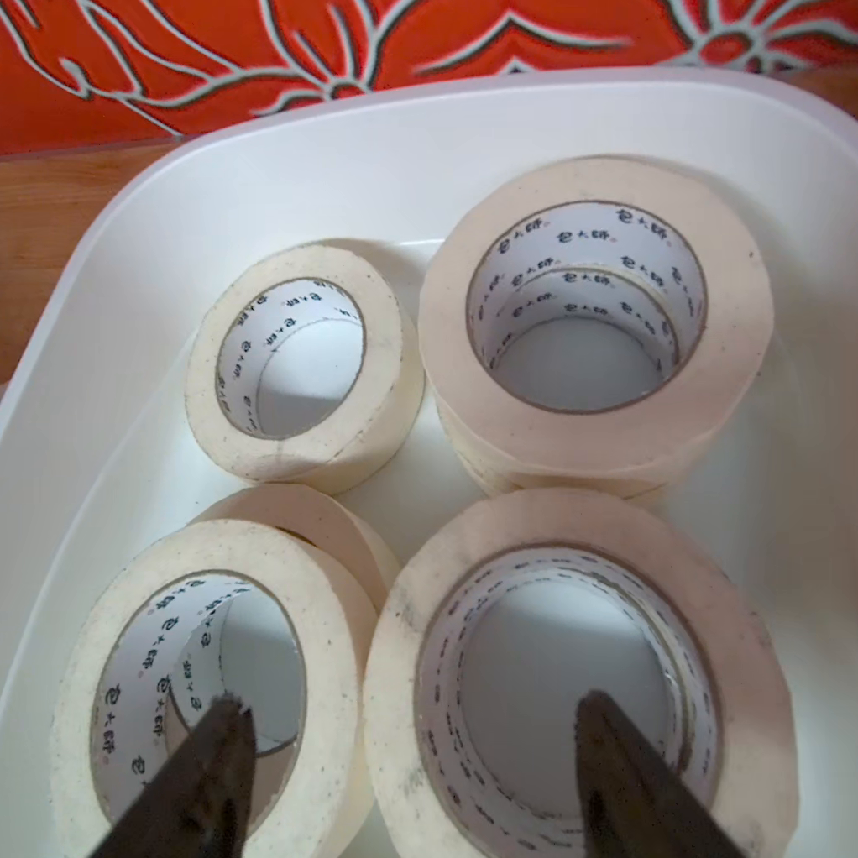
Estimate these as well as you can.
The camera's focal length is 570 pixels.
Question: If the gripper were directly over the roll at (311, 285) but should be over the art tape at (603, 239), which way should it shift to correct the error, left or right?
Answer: right

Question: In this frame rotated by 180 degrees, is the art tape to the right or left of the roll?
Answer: left

